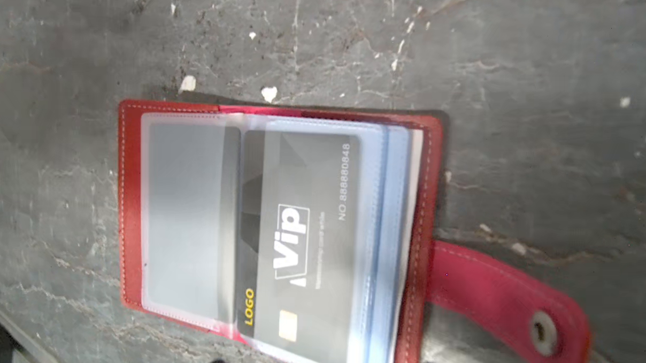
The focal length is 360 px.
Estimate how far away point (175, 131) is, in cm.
17.7
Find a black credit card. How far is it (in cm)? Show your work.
Pixel: (298, 218)
Endpoints: (293, 353), (303, 133)
Size in pixels = sqrt((303 - 293)^2 + (353 - 133)^2) = 220 px
True size ≈ 8.7 cm
Distance from the camera = focal length * true size / size in pixels = 360 * 8.7 / 220 = 14.2 cm
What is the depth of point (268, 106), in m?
0.16
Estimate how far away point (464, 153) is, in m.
0.13
